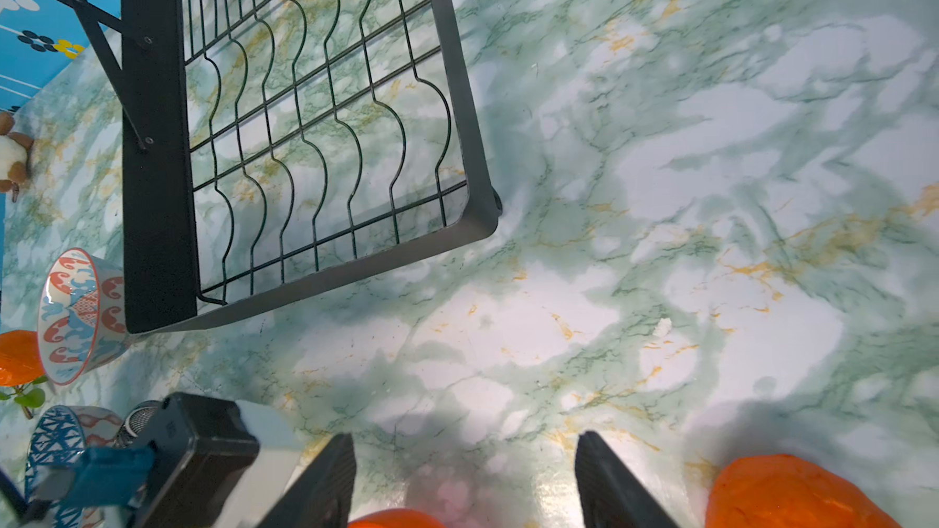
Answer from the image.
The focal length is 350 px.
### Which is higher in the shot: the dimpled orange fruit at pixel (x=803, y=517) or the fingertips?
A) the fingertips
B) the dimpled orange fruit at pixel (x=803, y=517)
A

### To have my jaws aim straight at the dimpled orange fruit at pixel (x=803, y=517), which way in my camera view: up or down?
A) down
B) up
A

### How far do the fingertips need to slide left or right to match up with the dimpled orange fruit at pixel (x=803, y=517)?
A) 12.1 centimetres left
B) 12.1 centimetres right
B

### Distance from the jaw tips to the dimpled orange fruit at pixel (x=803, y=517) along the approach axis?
1.0 centimetres.

